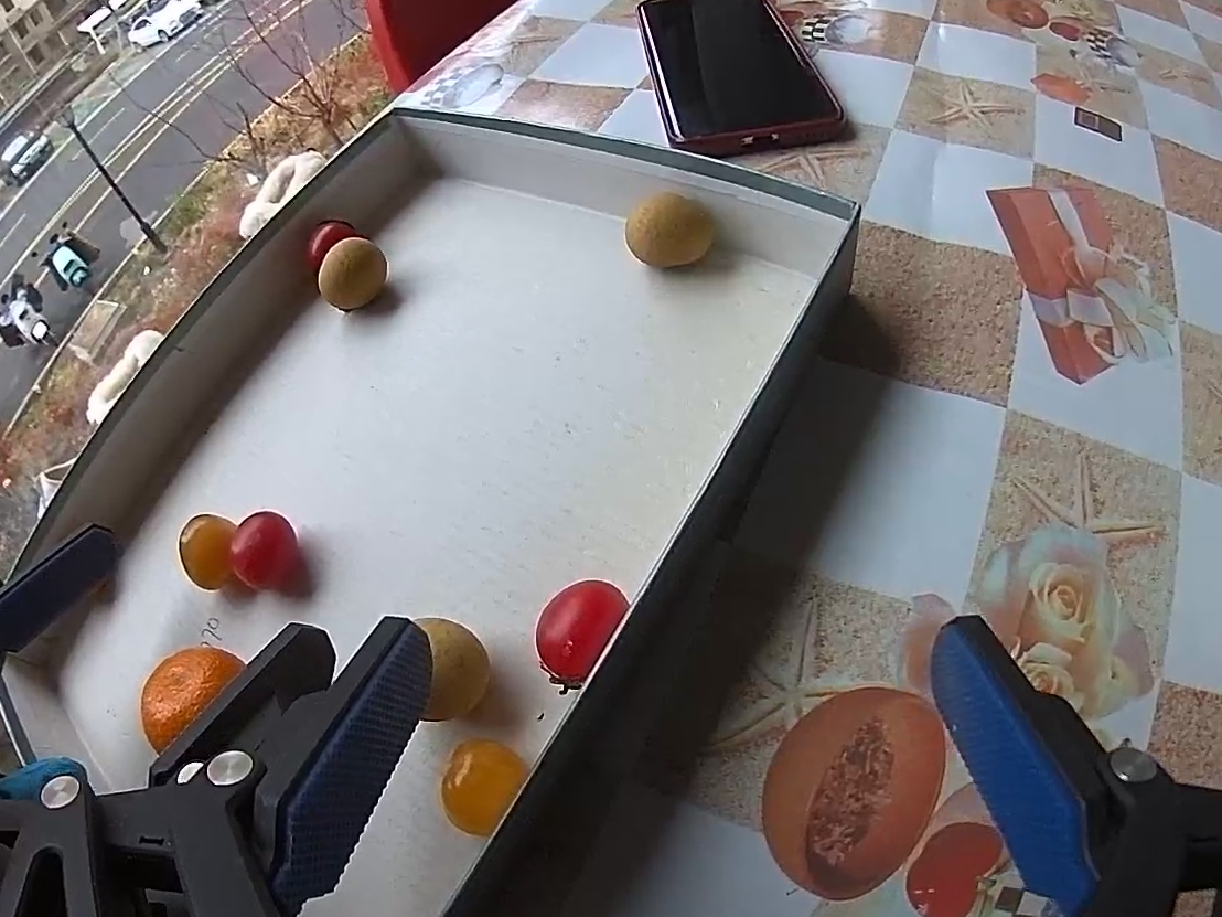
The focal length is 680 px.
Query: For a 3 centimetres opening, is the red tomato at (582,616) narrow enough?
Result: yes
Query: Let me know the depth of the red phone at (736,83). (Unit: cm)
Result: About 27.6 centimetres from the camera.
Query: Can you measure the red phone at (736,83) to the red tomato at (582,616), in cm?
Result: Approximately 24.3 centimetres.
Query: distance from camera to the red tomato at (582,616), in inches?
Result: It's 5.9 inches away.
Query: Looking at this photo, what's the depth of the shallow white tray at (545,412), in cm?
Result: It's about 20.2 centimetres away.
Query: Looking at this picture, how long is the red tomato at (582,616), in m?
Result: around 0.025 metres
